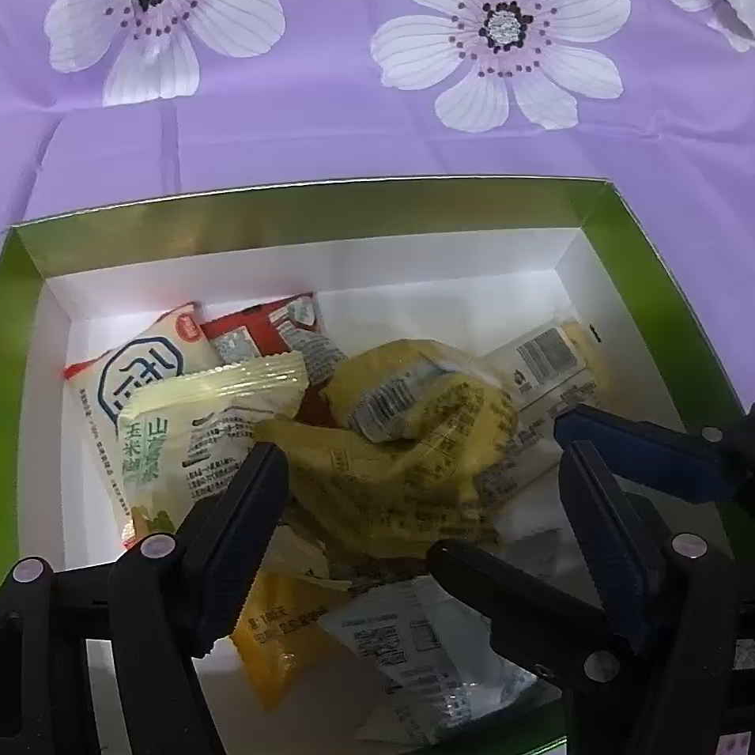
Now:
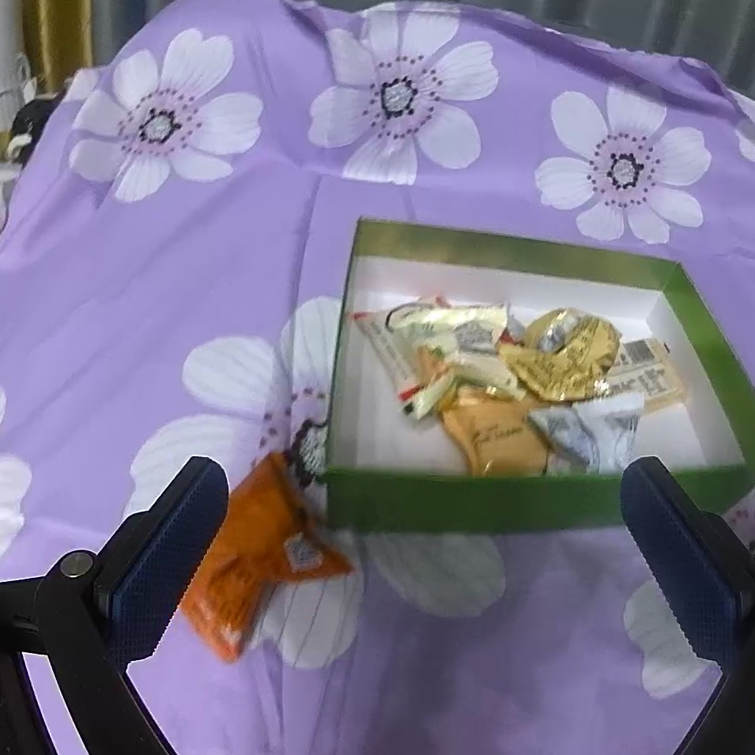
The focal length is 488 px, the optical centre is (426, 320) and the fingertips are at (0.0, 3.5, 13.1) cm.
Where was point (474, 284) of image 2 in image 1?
[252, 269]
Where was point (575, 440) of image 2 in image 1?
[418, 684]
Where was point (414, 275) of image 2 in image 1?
[147, 279]
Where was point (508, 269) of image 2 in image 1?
[308, 239]
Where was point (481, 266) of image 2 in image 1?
[258, 244]
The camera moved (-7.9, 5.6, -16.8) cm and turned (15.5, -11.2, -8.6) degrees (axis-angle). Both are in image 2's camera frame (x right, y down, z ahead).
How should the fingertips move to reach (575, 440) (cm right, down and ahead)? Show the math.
Same point in image 1: (418, 684)
Lens distortion: too large to triangulate
Depth ≈ 24.1 cm
Right of the camera ≈ 7.8 cm
Down from the camera ≈ 6.3 cm
Offset = (right, down, depth) - fingertips = (7.8, 6.3, 24.1) - (0.0, 3.5, 13.1) = (7.8, 2.8, 11.0) cm
Would closing now pinch that exact spot? no
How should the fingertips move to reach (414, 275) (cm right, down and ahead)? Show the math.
Same point in image 1: (147, 279)
Lens distortion: too large to triangulate
Depth ≈ 37.5 cm
Right of the camera = (x - centre x) × depth / focal length = (414 - 426) × 37.5 / 488 = -0.9 cm
Down from the camera = (y - centre y) × depth / focal length = (275 - 320) × 37.5 / 488 = -3.5 cm
Offset = (right, down, depth) - fingertips = (-0.9, -3.5, 37.5) - (0.0, 3.5, 13.1) = (-0.9, -7.0, 24.4) cm
Would closing now pinch that exact spot? no
